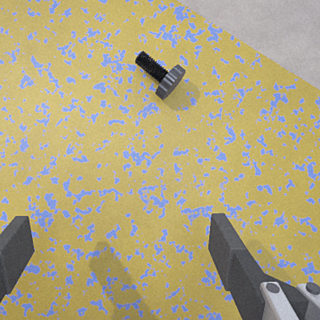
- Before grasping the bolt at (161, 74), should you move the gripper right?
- Yes
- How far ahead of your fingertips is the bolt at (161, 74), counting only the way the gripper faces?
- 8.1 cm
